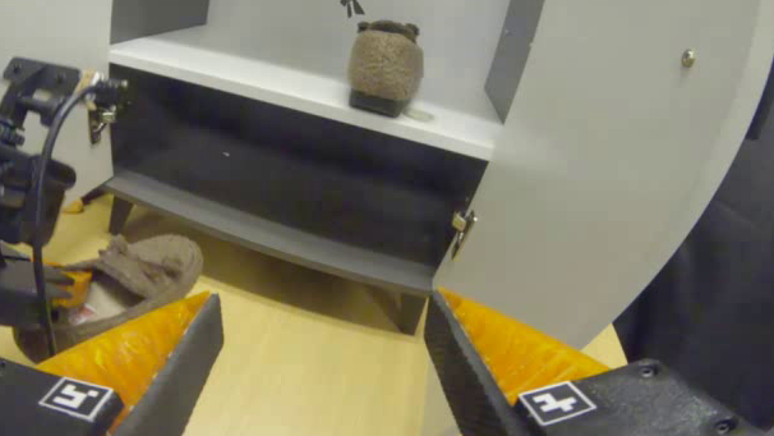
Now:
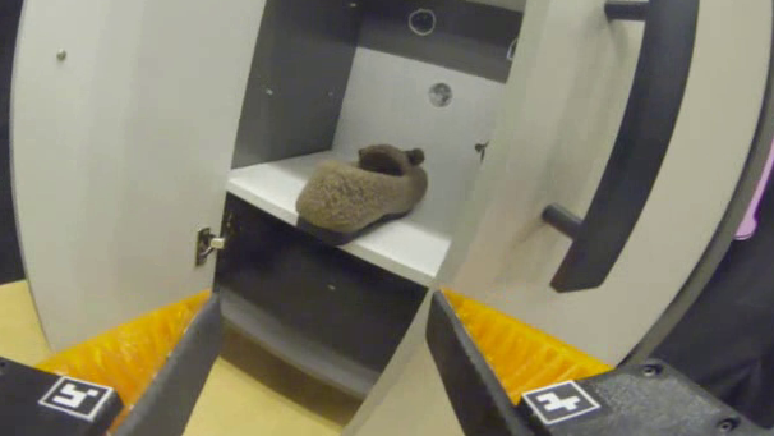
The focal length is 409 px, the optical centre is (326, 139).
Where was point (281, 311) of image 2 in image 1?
[181, 180]
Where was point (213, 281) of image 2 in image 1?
[112, 161]
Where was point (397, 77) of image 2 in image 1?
out of view
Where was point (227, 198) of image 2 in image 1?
[113, 75]
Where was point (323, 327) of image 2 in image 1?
[223, 189]
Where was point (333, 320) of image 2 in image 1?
[232, 182]
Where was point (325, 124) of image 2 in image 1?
out of view
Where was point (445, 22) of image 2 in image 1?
out of view
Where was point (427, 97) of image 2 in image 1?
out of view
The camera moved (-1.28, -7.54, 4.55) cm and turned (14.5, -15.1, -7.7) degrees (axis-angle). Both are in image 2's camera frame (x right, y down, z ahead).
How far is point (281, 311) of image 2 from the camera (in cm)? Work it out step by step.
Match in image 1: (181, 180)
Lens distortion: too large to triangulate
Depth by eye ≈ 50.7 cm
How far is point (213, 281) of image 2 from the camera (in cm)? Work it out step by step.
Match in image 1: (112, 161)
Lens distortion: too large to triangulate
Depth by eye ≈ 52.0 cm
